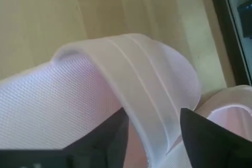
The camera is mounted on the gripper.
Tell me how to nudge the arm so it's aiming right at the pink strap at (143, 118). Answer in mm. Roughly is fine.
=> left: 6; up: 1
